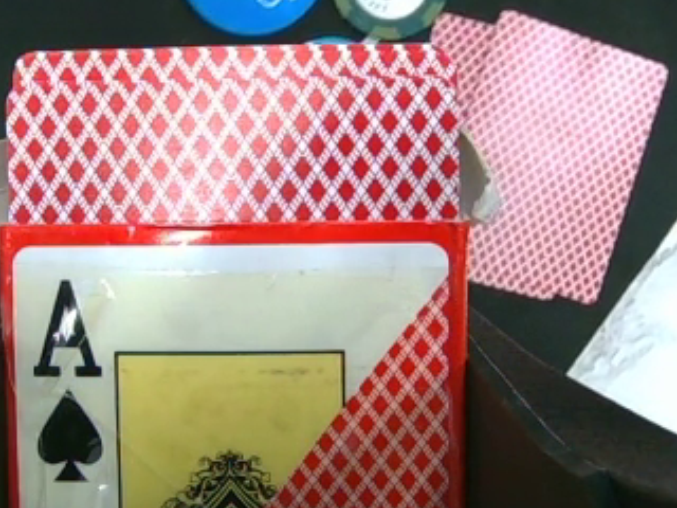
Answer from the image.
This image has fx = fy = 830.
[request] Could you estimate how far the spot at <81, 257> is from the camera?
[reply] 4.3 inches
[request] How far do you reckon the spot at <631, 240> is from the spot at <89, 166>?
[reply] 9.0 inches
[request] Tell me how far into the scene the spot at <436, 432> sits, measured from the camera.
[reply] 4.4 inches
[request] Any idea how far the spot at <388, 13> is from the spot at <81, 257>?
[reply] 7.8 inches
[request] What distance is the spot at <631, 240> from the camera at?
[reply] 11.6 inches
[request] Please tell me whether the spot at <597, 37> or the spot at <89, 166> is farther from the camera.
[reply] The spot at <597, 37>
